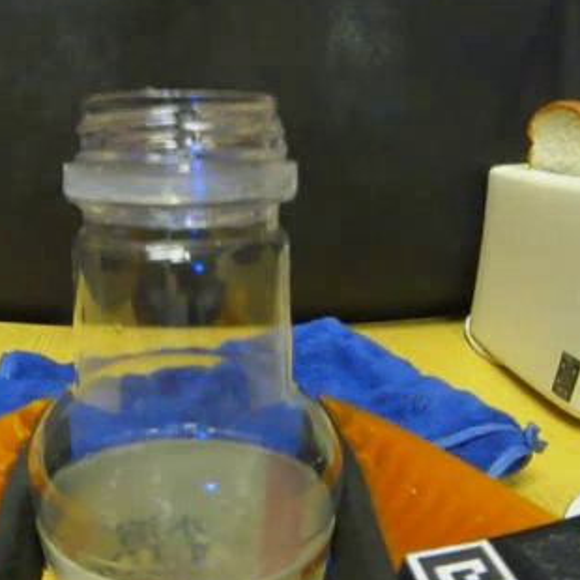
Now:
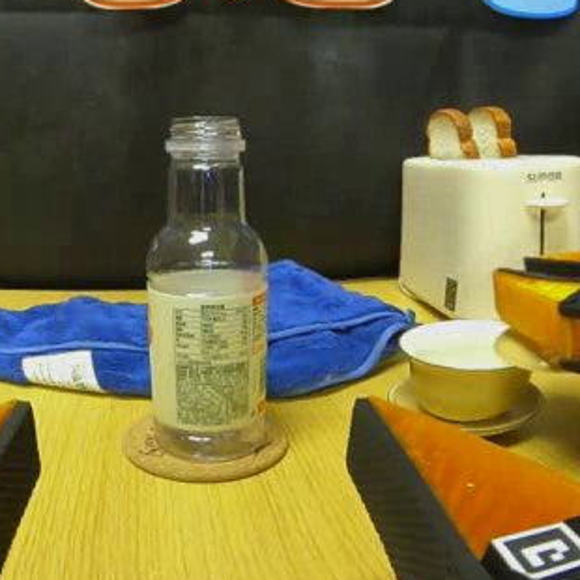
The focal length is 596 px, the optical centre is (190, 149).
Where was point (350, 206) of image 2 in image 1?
[394, 222]
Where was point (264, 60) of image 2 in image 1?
[304, 15]
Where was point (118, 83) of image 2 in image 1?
[88, 37]
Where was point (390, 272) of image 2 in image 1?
[446, 319]
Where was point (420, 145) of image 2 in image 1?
[516, 147]
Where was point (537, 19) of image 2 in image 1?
out of view
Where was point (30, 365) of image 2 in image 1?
out of view
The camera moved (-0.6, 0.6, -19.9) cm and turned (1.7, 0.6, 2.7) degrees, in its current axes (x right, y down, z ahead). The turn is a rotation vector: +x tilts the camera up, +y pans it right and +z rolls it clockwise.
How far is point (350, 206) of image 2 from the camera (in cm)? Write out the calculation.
In image 1: (394, 222)
Lens distortion: too large to triangulate
Estimated depth ~ 64.9 cm
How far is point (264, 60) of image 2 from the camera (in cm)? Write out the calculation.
In image 1: (304, 15)
Lens distortion: too large to triangulate
Estimated depth ~ 61.1 cm
